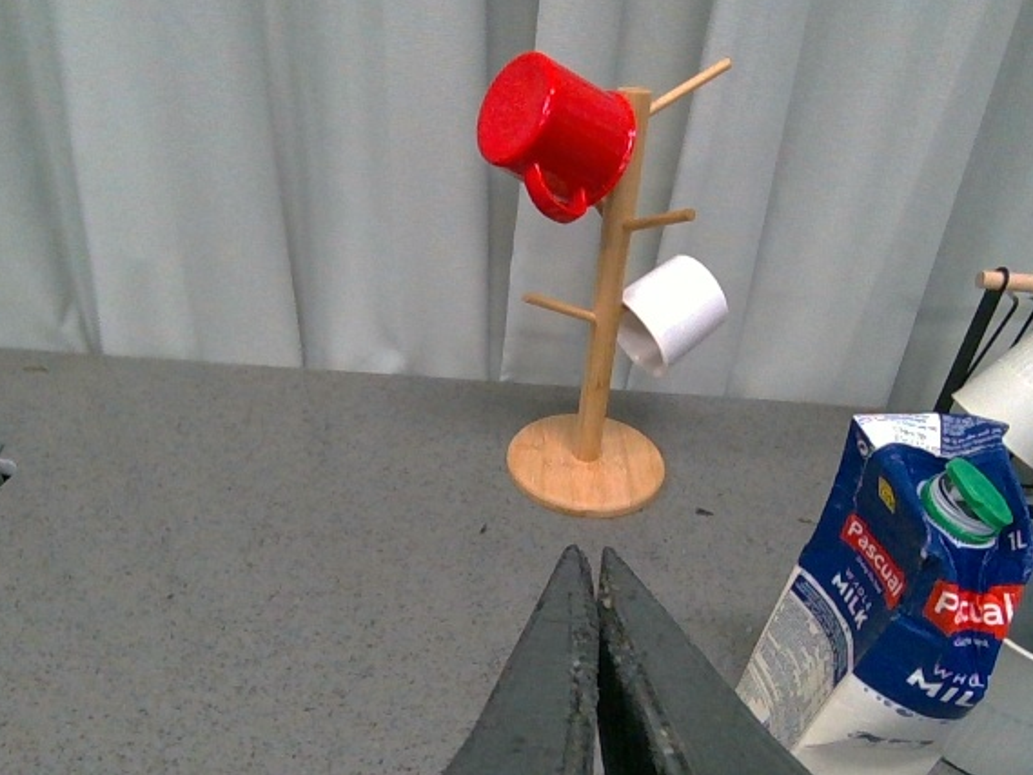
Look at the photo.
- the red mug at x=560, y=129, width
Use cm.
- 9.1 centimeters
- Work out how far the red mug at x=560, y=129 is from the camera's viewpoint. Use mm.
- 397 millimeters
